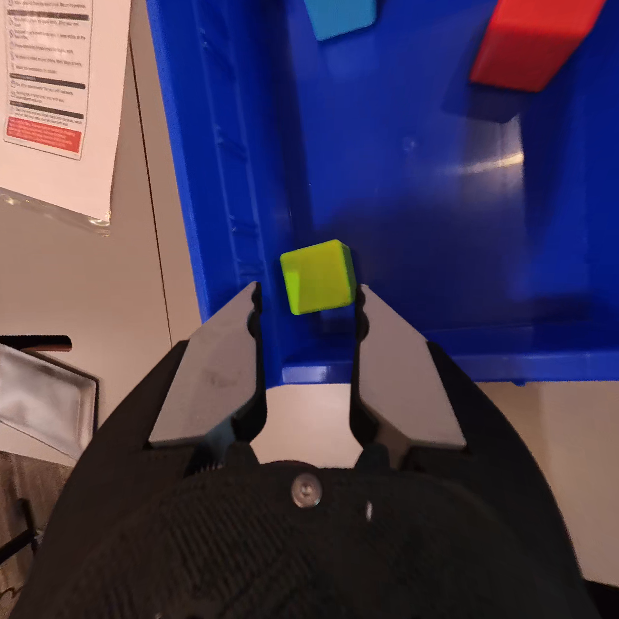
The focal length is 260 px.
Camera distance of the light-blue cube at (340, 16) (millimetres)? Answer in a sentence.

The depth of the light-blue cube at (340, 16) is 165 millimetres.

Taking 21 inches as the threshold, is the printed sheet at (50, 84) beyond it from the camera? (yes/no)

No.

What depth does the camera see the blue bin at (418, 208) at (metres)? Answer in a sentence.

The blue bin at (418, 208) has a depth from the camera of 0.180 metres.

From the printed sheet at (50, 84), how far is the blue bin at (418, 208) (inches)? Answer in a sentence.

In the real scene, the printed sheet at (50, 84) and the blue bin at (418, 208) are separated by 15.3 inches, point to point.

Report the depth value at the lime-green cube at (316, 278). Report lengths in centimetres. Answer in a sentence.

The depth of the lime-green cube at (316, 278) is 16.4 centimetres.

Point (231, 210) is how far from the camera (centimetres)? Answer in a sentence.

The camera sees point (231, 210) at a depth of 14.3 centimetres.

